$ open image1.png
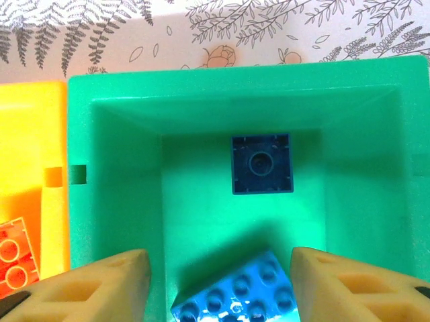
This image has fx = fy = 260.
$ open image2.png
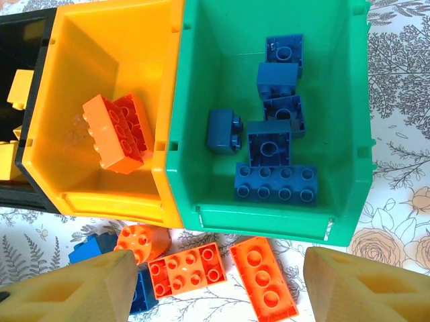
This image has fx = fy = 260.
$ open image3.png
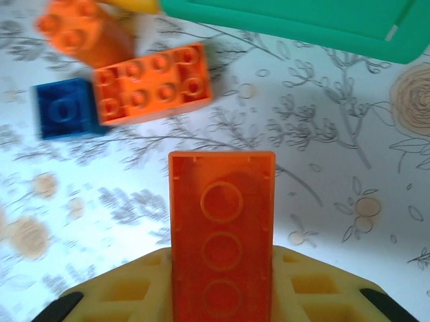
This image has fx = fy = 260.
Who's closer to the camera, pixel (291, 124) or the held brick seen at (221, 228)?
The held brick seen at (221, 228) sits closer.
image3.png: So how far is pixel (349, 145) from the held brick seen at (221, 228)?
It's about 4.0 inches.
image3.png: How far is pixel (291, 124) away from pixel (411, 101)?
Roughly 2.5 inches.
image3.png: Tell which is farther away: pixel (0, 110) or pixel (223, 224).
Pixel (0, 110) is deeper.
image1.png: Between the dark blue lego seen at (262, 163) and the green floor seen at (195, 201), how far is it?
My estimate is 1.9 inches.
